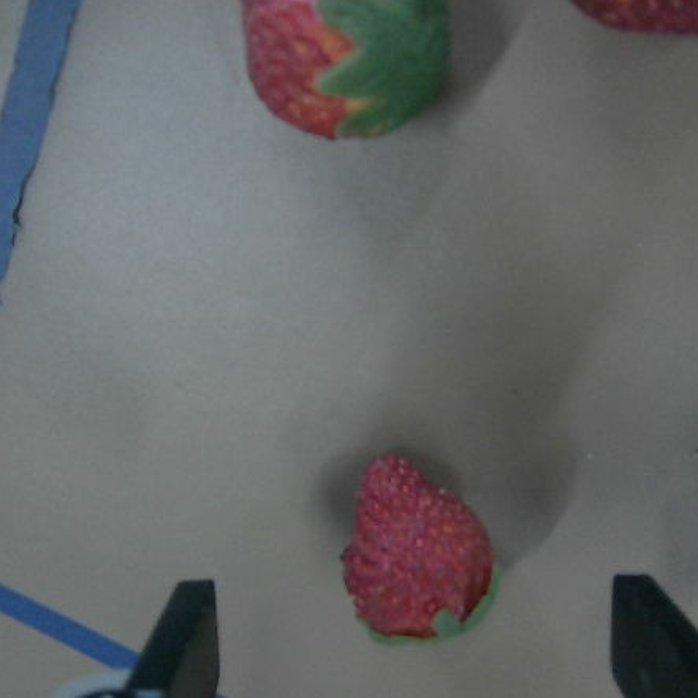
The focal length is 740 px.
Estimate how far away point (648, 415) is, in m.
0.15
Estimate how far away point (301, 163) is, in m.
0.14
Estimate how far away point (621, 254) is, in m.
0.14
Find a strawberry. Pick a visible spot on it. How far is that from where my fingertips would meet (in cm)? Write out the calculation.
Where the fingertips would meet: pixel (411, 602), depth ≈ 16.0 cm
Strawberry: pixel (347, 34), depth ≈ 10.3 cm
Ahead = object depth − fingertip depth = 10.3 − 16.0 = -5.7 cm
Right of the fingertips ≈ -1.3 cm
Down from the fingertips ≈ -10.0 cm
Total distance = √(ahead² + right² + down²) = √((-5.7)² + (-1.3)² + (-10.0)²) = 11.6 cm
